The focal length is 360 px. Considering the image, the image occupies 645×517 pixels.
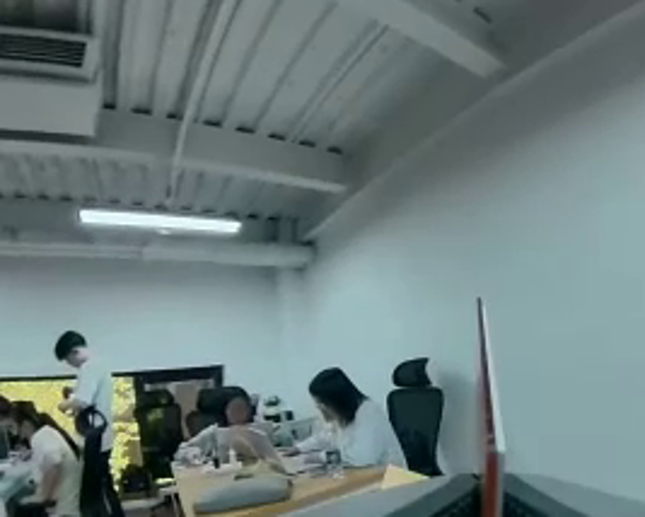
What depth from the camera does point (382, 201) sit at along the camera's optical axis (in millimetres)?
2744

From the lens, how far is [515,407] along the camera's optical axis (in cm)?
153.2

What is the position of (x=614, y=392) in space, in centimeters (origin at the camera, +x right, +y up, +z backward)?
(112.9, -54.8, -107.5)

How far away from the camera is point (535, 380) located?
1.446m

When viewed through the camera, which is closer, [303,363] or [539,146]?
[539,146]

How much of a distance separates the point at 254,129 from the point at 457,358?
2.105m

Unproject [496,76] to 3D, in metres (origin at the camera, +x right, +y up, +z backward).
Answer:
(0.822, 0.978, -1.654)

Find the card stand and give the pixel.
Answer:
(484,438)

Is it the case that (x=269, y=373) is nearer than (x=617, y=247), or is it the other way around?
(x=617, y=247)

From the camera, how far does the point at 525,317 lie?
60.06 inches

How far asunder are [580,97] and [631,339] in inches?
44.65

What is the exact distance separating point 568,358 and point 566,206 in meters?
0.702

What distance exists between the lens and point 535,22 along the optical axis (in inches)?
56.45

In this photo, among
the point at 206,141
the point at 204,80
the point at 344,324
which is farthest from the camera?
the point at 344,324

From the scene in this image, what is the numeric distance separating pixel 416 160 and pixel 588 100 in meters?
1.242

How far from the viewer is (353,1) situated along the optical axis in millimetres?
1362

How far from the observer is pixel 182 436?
12.281 feet

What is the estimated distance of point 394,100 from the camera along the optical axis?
2.388 meters
